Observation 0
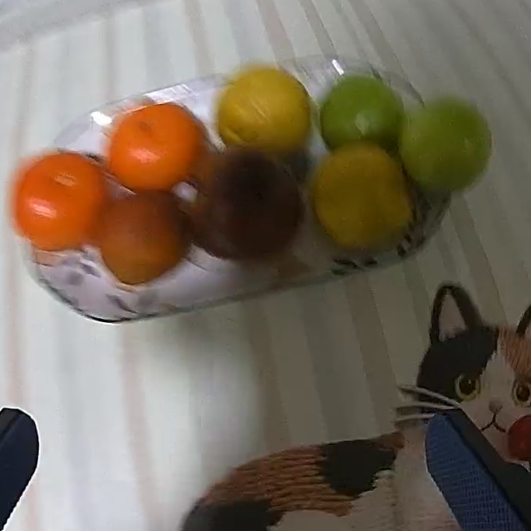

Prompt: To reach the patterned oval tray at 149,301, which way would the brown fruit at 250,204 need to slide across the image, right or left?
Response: left

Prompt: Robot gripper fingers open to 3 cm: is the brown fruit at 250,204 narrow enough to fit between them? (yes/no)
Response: no

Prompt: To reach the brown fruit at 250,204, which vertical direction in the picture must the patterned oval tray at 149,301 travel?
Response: up

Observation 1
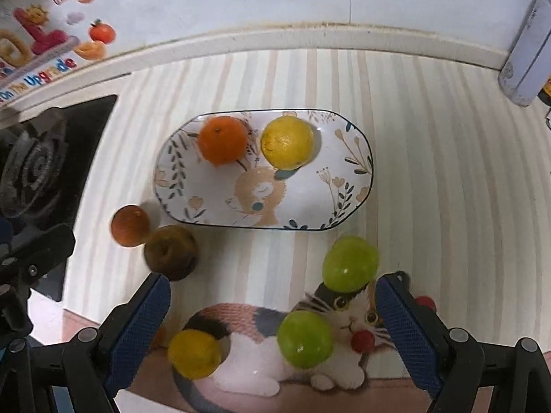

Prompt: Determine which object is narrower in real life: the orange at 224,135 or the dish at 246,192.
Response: the orange

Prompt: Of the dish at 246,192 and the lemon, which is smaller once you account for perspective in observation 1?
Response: the lemon

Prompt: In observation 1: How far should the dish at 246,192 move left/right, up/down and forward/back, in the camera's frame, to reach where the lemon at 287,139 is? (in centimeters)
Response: right by 4.7 cm, up by 5.7 cm, back by 4.4 cm

